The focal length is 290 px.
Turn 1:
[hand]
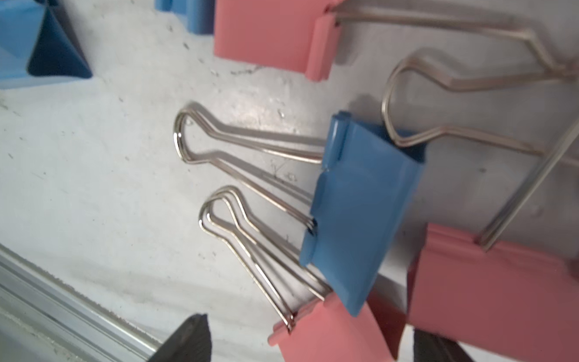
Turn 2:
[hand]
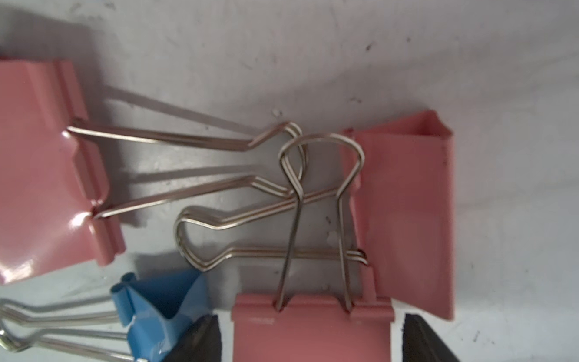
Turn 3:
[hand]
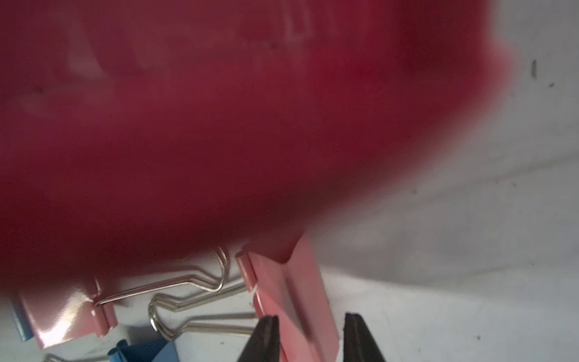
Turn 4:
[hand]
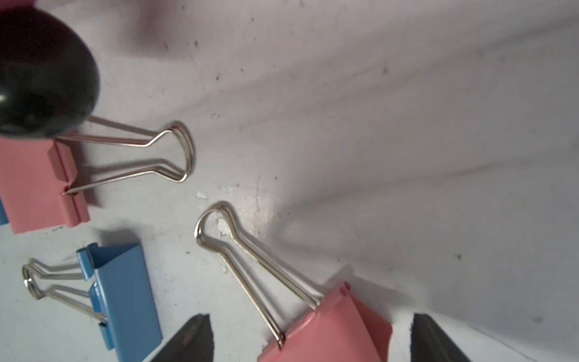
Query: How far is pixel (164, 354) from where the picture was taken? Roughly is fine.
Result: 8 centimetres
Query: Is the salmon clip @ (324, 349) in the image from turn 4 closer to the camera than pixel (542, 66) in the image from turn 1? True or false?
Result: false
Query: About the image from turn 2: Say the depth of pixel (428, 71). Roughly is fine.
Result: 7 centimetres
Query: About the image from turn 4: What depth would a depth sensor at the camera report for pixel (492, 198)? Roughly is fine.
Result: 8 centimetres
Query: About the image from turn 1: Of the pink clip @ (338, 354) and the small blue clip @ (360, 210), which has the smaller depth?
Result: the small blue clip
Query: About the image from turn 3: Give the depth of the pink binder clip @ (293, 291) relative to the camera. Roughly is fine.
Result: 11 centimetres
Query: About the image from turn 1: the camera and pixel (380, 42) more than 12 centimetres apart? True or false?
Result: false
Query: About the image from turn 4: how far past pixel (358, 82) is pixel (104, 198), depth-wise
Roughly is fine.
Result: 5 centimetres
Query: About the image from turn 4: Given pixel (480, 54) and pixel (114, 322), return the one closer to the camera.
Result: pixel (480, 54)
